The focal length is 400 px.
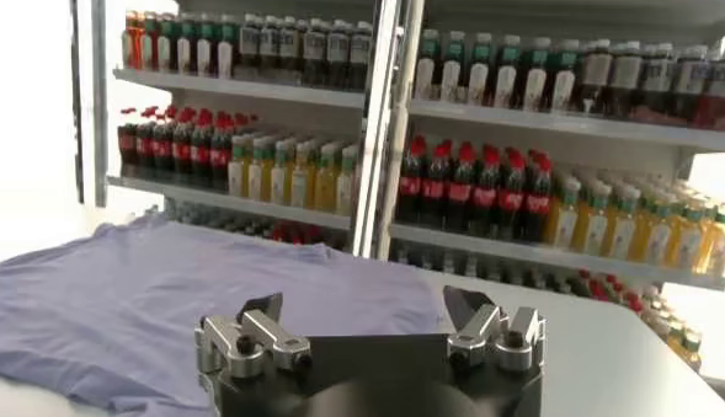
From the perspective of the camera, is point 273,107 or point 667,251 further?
point 273,107

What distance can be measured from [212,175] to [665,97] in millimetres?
1305

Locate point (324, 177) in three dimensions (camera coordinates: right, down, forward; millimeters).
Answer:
(-117, -93, 1229)

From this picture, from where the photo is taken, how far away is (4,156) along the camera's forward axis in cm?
217.4

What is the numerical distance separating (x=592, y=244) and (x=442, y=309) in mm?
736

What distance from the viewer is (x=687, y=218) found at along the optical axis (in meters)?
1.023

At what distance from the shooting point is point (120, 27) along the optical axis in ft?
6.090

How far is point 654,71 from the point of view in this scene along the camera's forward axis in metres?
1.015

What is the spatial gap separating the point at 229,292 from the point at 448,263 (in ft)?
2.919

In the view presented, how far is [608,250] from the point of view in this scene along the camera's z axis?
1.078m

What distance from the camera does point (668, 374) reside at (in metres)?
0.453

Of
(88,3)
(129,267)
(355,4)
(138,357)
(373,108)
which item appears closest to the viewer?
(138,357)

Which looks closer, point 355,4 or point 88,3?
point 355,4

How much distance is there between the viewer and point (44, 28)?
1.948m

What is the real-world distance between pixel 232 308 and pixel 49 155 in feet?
7.413

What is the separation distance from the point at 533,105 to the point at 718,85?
16.50 inches

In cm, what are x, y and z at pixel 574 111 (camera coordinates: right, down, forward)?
(57.1, -26.2, 109.1)

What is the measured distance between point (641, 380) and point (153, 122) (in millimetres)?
1415

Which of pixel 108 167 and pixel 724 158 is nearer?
pixel 724 158

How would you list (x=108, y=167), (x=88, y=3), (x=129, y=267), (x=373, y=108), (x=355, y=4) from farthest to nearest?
(x=108, y=167) > (x=88, y=3) > (x=355, y=4) > (x=373, y=108) > (x=129, y=267)

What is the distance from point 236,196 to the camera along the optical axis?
129.0 cm

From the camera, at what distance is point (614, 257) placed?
107.2 centimetres

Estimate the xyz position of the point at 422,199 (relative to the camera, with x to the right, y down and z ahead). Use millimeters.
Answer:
(174, -25, 1174)
